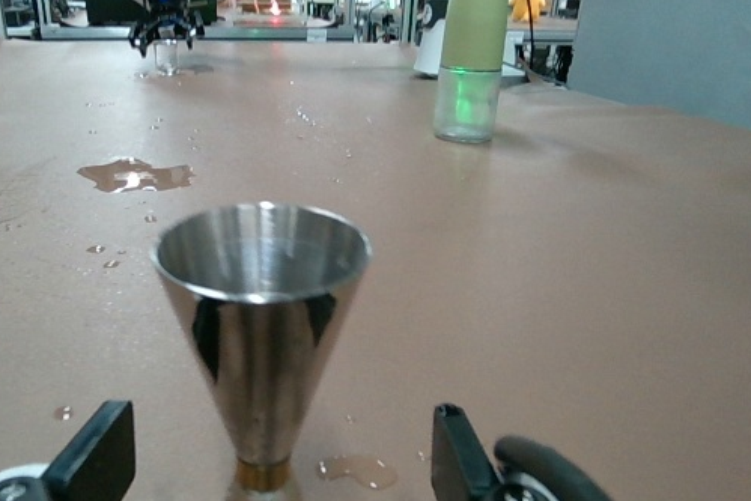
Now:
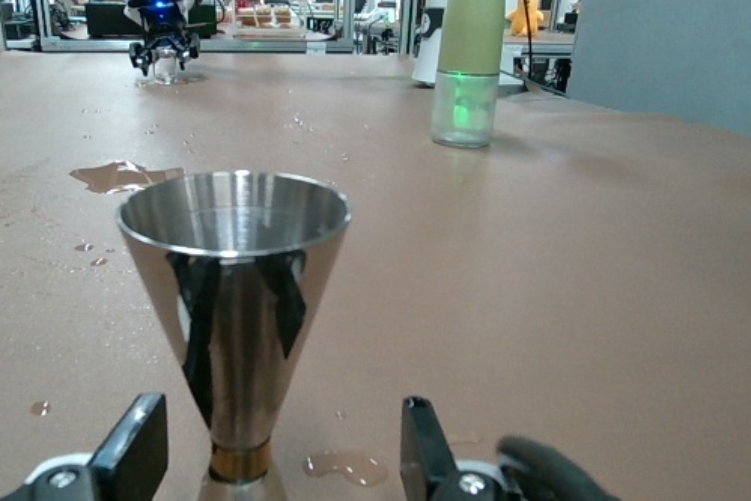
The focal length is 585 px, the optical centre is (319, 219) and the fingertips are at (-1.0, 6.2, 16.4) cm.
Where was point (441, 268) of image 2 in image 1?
[445, 268]
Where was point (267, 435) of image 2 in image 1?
[289, 451]
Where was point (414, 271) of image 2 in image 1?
[419, 271]
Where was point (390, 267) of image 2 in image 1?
[395, 267]
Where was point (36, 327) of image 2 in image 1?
[54, 331]
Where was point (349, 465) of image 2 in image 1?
[359, 468]
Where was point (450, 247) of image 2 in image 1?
[454, 246]
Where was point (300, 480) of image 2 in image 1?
[313, 484]
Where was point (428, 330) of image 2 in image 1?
[432, 330]
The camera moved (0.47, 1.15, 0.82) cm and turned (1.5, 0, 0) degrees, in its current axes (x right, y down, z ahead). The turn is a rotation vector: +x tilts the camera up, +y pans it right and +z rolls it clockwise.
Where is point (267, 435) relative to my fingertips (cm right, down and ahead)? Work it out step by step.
In image 1: (289, 451)
Lens distortion: small
Corrected for the turn = (289, 451) rotated by (-1.5, 0, 0) degrees = (289, 469)
Parallax in y = 469 − 435 = 34 px
Pixels from centre = 469 − 219 = 250 px
Depth = (focal length × move down − pixels from centre × move ahead) ÷ parallax = (585 × 1.15 − 250 × 0.82) ÷ 34 = (672.75 − 205) ÷ 34 = 467.75 ÷ 34 = 13.8 cm
Right of the camera = (x − centre x) × depth ÷ focal length = (267 − 319) × 13.8 ÷ 585 = -1.2 cm
Down from the camera = (y − centre y) × depth ÷ focal length = (435 − 219) × 13.8 ÷ 585 = 5.1 cm
From the fingertips = (right, down, depth) − fingertips = (-1.2, 5.1, 13.8) − (-1.0, 6.2, 16.4) = (-0.2, -1.1, -2.6) cm
Between the fingers? maybe
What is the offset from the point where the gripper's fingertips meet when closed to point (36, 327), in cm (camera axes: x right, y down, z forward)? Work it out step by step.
In image 1: (54, 331)
Lens distortion: small
Corrected for the turn = (54, 331) rotated by (-1.5, 0, 0) degrees = (53, 347)
Parallax in y = 347 − 327 = 20 px
Pixels from centre = 347 − 219 = 128 px
Depth = (focal length × move down − pixels from centre × move ahead) ÷ parallax = (585 × 1.15 − 128 × 0.82) ÷ 20 = (672.75 − 104.96) ÷ 20 = 567.79 ÷ 20 = 28.4 cm
Right of the camera = (x − centre x) × depth ÷ focal length = (36 − 319) × 28.4 ÷ 585 = -13.7 cm
Down from the camera = (y − centre y) × depth ÷ focal length = (327 − 219) × 28.4 ÷ 585 = 5.2 cm
From the fingertips = (right, down, depth) − fingertips = (-13.7, 5.2, 28.4) − (-1.0, 6.2, 16.4) = (-12.7, -1.0, 12.0) cm
Between the fingers? no
